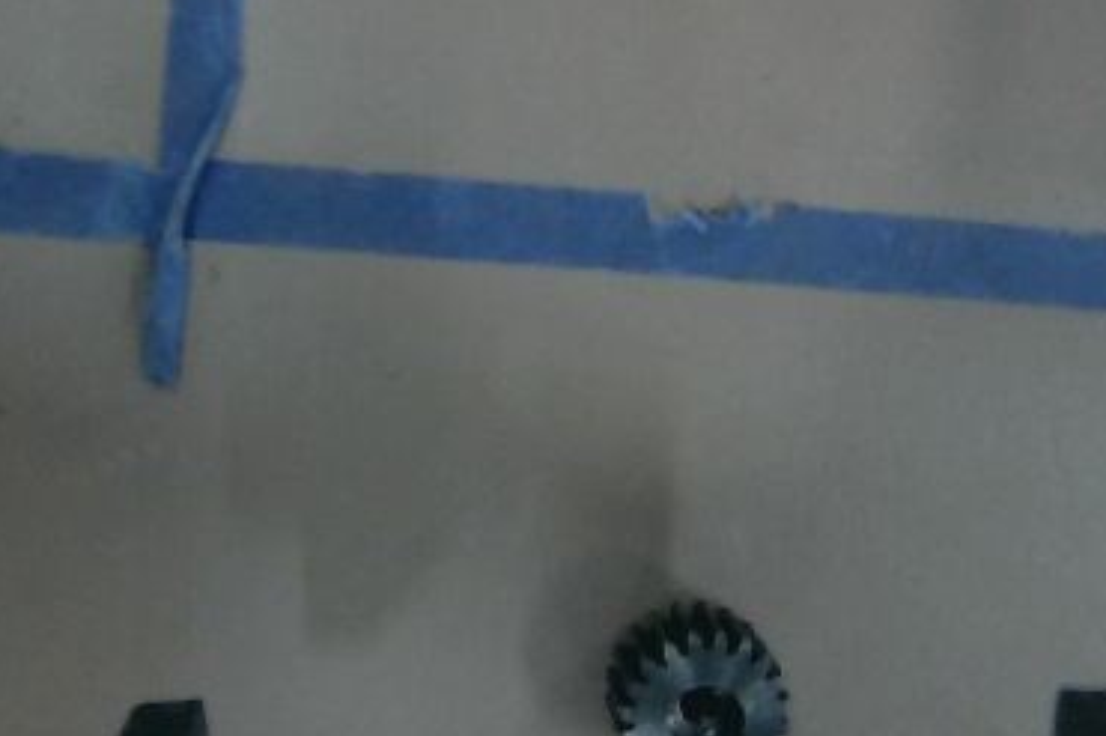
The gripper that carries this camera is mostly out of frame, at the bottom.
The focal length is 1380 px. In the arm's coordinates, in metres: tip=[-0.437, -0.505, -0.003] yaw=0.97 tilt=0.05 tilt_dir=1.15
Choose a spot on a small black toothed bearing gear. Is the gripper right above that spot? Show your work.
Small black toothed bearing gear: at (699, 704)
Going straight down, the gripper lands at: (618, 710)
Error right in the image ~ 0.010 m
Error up in the image ~ 0.000 m
Image right, in the arm's axes = (cos(yaw), sin(yaw)) = (cos(0.97), sin(0.97)) = (0.565, 0.825)
Image up, in the arm's axes = (-sin(yaw), cos(yaw)) = (-0.825, 0.565)
Move = error right * image right + error up * image up = 0.010 * (0.565, 0.825) + 0.000 * (-0.825, 0.565) = (0.006, 0.008) m
New position = tip + move = (-0.437, -0.505) + (0.006, 0.008) = (-0.431, -0.497) m
Length of the move = sqrt(0.006**2 + 0.008**2) = 0.010 m
Lined up (within 0.02 m)? 0.010 < 0.02, so yes
